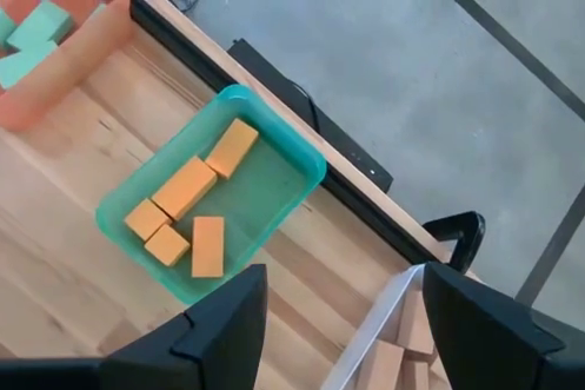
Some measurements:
Going sideways from the right border of the picture to the plain wood block @ (380, 365), would the path cross the orange bar block @ (207, 255)'s horizontal position?
Answer:
no
To close the sideways distance to the plain wood block @ (380, 365), should the arm shift left or right as seen by the wrist camera?
Answer:
right
